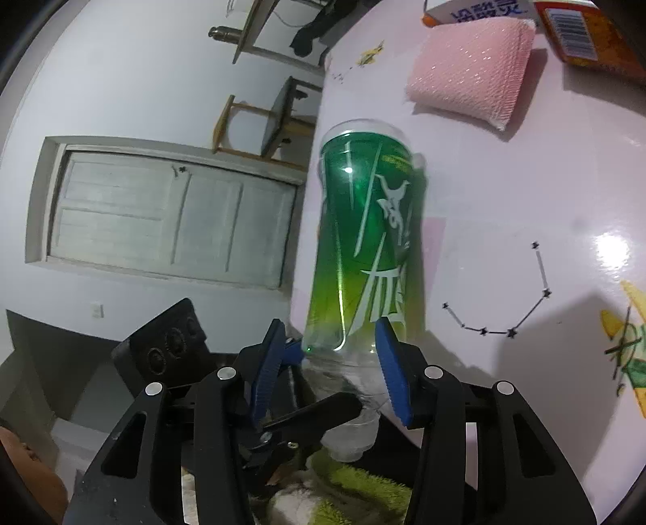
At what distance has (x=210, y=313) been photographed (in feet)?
5.222

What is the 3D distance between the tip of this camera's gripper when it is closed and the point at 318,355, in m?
0.015

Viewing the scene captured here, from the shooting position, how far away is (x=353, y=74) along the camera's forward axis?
0.963ft

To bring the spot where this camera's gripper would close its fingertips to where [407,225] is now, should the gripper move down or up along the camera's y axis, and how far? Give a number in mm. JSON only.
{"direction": "up", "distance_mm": 61}

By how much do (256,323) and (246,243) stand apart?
1.934 feet

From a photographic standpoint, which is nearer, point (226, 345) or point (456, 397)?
point (456, 397)

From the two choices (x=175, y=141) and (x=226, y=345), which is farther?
(x=226, y=345)

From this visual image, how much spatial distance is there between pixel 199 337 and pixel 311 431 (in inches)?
4.99

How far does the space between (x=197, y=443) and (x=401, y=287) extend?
0.406 ft

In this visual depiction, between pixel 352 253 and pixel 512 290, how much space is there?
0.090m

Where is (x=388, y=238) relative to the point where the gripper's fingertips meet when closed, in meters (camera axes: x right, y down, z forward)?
(0.032, -0.051, 0.007)

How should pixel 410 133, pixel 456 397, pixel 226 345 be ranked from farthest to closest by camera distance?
1. pixel 226 345
2. pixel 410 133
3. pixel 456 397

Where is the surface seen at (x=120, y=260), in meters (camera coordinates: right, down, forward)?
(-1.456, -0.034, 1.273)

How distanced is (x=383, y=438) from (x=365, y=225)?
0.163m

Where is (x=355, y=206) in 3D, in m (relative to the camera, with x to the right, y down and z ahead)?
(0.014, -0.033, 0.139)

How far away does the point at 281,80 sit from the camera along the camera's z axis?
1275mm

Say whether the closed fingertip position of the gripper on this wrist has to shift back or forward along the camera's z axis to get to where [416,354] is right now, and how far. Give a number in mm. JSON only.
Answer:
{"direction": "back", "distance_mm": 43}

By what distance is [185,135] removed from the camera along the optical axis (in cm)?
116.0

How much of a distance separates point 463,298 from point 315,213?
0.771 feet

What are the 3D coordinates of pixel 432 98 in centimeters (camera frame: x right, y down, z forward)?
(7.3, -11.9, 13.7)

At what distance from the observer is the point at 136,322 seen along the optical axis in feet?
4.376

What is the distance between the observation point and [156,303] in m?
1.408

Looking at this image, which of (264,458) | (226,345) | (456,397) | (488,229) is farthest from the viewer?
(226,345)

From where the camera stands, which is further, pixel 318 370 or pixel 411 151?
pixel 411 151

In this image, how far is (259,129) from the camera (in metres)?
1.328

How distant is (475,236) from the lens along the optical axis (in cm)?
12.8

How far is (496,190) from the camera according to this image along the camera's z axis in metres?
0.116
